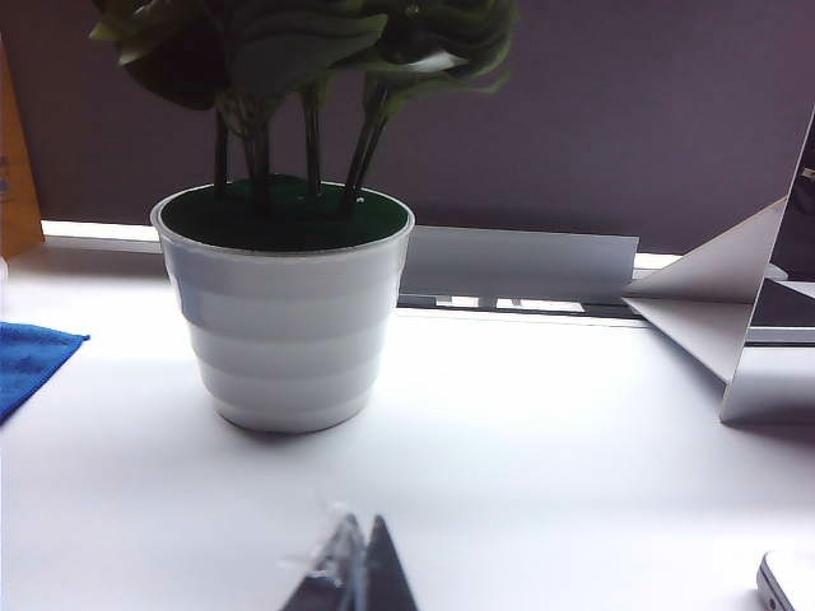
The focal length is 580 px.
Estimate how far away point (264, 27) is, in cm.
25.2
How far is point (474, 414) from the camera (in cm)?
40.9
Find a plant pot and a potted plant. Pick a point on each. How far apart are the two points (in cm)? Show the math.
Plant pot: pixel (287, 325), depth: about 32.6 cm
Potted plant: pixel (284, 264), depth: about 30.3 cm
Difference across the image: about 3.3 cm
Depth difference = 32.6 - 30.3 = 2.3 cm
Total distance = sqrt(difference across the image^2 + depth difference^2) = sqrt(3.3^2 + 2.3^2) = 4.0 cm
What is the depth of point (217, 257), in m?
0.307
